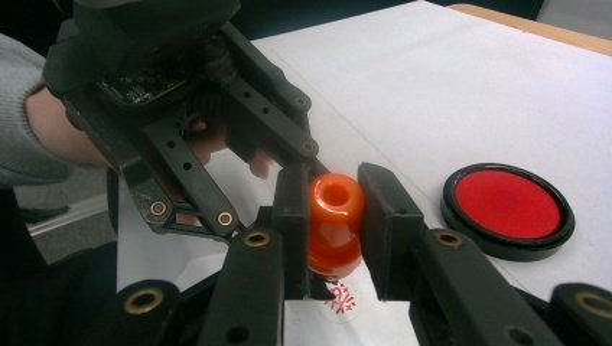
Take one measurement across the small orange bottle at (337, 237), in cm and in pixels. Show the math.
Real size ≈ 3.2 cm
Edges: (337, 173), (337, 278)
Apparent size = 278 − 173 = 105 px
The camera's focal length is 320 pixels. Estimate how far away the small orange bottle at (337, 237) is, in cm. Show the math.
Distance = focal length × real size ÷ apparent size = 320 × 3.2 ÷ 105 = 9.8 cm
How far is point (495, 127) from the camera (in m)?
0.261
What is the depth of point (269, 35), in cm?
49.7
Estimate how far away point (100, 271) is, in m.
0.295
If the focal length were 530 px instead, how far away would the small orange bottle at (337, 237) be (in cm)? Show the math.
Distance = focal length × real size ÷ apparent size = 530 × 3.2 ÷ 105 = 16.2 cm
